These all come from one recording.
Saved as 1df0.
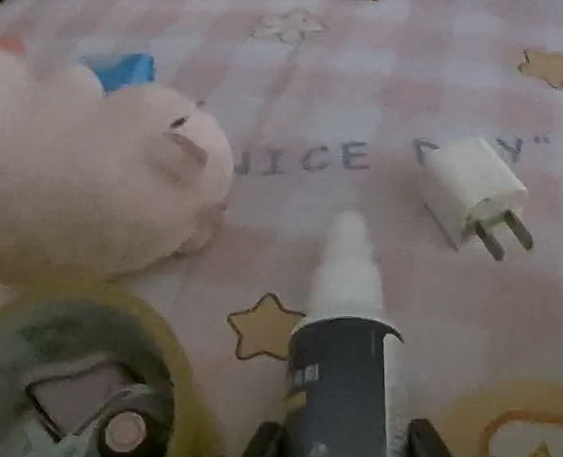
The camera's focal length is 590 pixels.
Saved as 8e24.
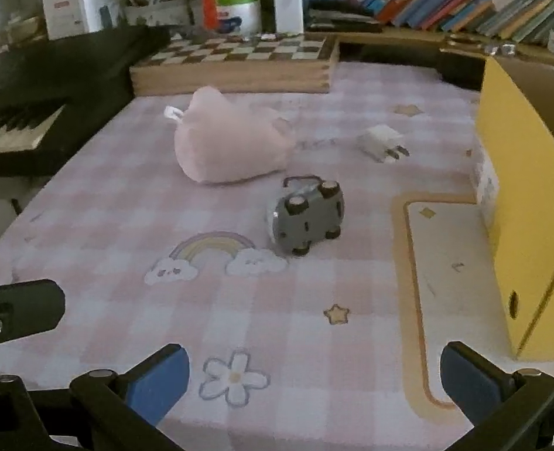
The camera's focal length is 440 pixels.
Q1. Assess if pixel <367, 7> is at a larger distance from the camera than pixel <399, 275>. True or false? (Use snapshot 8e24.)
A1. True.

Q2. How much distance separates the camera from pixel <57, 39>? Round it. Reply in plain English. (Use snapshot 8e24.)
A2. Relative to the camera, pixel <57, 39> sits at a depth of 0.74 m.

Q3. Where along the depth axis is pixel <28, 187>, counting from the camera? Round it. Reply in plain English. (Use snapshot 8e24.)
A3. Pixel <28, 187> sits 1.03 m from the camera.

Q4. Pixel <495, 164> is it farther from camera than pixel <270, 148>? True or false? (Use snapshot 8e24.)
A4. False.

